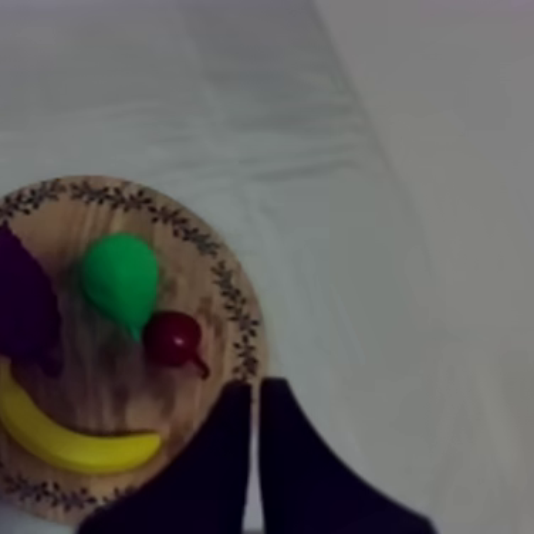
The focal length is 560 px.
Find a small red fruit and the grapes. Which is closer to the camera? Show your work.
Small red fruit: pixel (172, 338), depth ≈ 44.4 cm
Grapes: pixel (19, 300), depth ≈ 38.4 cm
Depths: 38.4 < 44.4
Answer: grapes
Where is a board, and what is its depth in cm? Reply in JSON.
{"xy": [90, 377], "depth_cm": 43.6}
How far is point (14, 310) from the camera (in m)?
0.382
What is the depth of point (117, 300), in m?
0.427
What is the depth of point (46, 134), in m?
0.479
